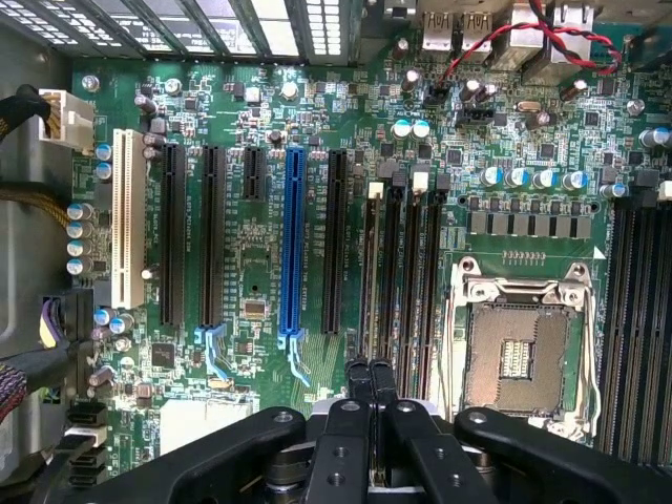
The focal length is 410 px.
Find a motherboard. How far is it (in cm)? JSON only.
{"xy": [280, 223], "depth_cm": 20.8}
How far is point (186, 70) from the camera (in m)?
0.203
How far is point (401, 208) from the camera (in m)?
0.206
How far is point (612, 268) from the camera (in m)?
0.206
